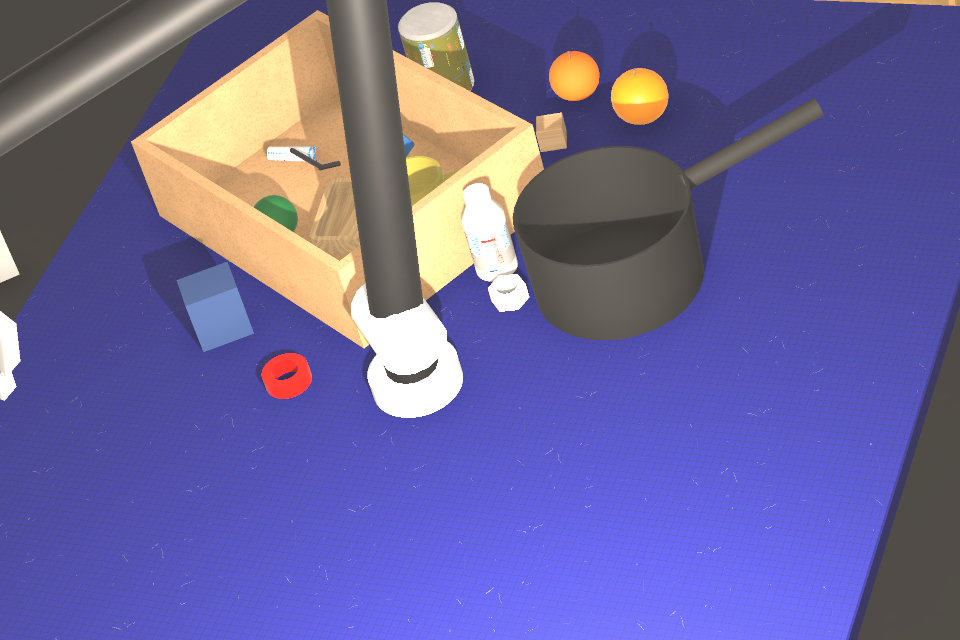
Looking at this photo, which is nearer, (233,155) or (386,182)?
(386,182)

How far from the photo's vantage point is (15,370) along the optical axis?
3.184 meters

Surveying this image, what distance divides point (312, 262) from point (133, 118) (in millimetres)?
1873

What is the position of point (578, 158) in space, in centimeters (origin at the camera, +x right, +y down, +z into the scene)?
(11.2, -18.3, 307.3)

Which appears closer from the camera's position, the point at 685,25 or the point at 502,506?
the point at 502,506

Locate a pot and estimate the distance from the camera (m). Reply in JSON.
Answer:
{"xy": [621, 223], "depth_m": 3.137}

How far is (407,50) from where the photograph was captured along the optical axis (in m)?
3.333

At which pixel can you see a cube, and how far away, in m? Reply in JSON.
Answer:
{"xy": [551, 132], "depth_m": 3.246}

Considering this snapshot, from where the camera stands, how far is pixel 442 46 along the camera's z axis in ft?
10.874

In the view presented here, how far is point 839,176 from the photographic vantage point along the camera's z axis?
3122mm

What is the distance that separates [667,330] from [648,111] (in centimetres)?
34.8

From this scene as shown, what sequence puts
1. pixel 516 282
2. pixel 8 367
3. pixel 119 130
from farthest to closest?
pixel 119 130 > pixel 516 282 > pixel 8 367

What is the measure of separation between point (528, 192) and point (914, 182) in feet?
1.450

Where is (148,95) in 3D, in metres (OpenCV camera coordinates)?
(-0.597, -0.405, 4.883)

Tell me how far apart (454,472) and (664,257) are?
0.327 meters

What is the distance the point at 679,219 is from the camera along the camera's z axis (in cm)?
308.4

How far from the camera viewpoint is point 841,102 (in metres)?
3.217

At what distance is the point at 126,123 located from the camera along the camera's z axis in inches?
190.39

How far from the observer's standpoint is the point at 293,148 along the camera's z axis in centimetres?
333.6
